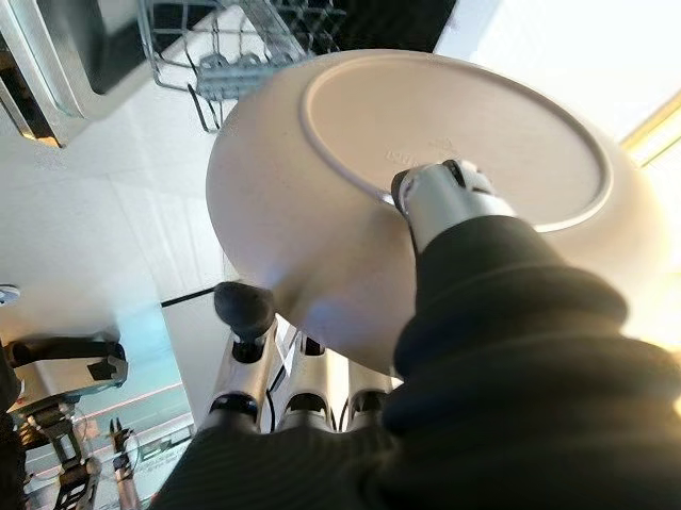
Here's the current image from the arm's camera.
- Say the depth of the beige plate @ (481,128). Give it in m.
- Depth: 0.160 m.
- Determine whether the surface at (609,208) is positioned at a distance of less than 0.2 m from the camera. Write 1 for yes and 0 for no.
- 1
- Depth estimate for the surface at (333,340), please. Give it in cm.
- Approximately 10.7 cm.
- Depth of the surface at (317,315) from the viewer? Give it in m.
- It's 0.107 m away.
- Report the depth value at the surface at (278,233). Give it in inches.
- 4.4 in, roughly.
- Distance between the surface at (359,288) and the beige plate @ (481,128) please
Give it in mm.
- Roughly 112 mm in a straight line.
